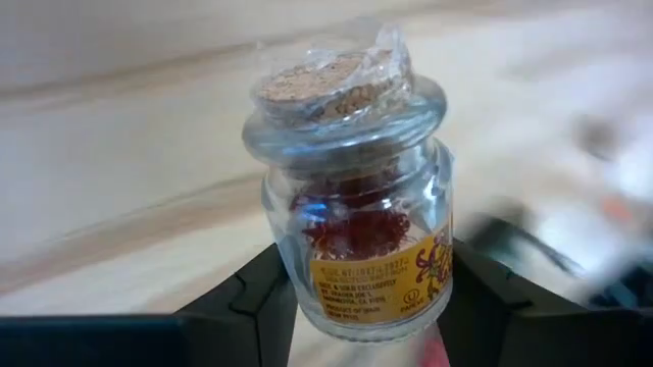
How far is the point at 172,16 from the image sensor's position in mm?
125

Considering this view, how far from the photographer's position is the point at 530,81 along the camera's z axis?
24.1 centimetres

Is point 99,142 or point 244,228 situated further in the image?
point 244,228

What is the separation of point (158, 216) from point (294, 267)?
0.105 meters

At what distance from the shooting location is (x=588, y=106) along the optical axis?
11.53 inches

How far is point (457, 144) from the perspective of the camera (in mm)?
226

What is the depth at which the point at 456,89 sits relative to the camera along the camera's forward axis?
0.208 metres

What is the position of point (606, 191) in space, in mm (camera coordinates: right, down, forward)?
(317, 5, 373)

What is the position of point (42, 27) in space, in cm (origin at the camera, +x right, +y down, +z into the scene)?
(-9.5, -5.3, 10.9)

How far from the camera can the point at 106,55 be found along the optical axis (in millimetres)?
119

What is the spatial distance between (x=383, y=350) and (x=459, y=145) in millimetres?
170

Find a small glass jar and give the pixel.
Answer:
(351,245)

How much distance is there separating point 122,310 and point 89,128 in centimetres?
8.5

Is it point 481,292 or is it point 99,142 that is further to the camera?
point 99,142

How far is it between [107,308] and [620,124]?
1.503 feet

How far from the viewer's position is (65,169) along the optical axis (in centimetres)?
12.5

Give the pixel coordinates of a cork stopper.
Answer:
(332, 87)

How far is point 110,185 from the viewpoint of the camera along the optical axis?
0.438ft
